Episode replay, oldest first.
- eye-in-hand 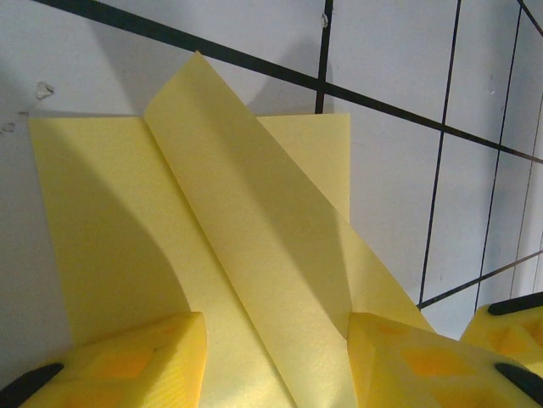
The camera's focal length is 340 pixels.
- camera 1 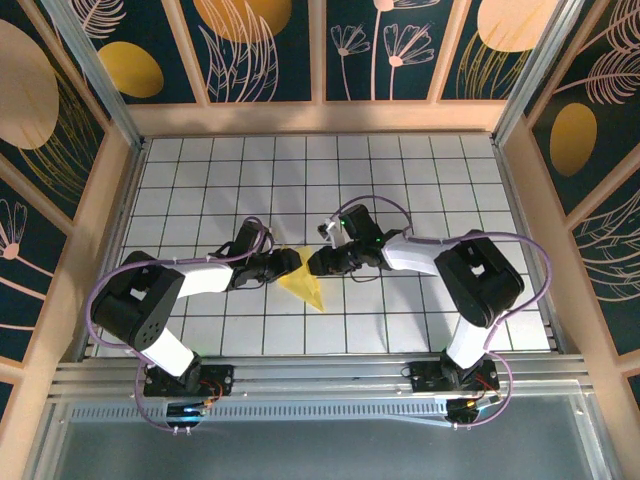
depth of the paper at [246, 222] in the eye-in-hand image 88 mm
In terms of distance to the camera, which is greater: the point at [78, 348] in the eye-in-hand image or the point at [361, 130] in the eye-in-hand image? The point at [361, 130] in the eye-in-hand image
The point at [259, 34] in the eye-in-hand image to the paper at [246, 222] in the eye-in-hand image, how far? 54 mm
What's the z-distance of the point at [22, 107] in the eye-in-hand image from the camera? 63 mm
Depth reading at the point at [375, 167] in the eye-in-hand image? 143 mm
